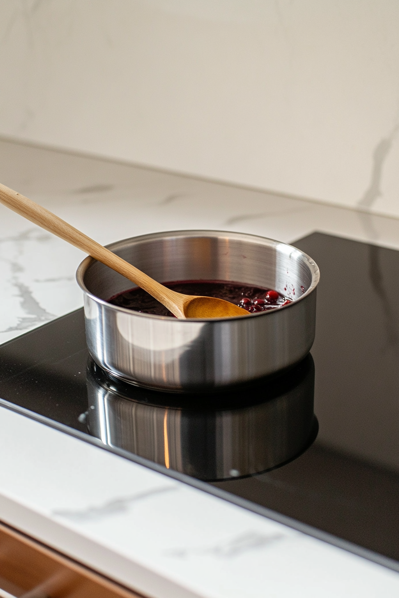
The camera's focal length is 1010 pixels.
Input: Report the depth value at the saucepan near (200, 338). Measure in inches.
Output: 29.3in
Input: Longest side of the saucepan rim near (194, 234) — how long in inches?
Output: 8.4in
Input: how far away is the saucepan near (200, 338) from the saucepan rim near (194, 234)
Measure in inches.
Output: 7.8in
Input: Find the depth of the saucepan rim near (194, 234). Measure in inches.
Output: 36.3in
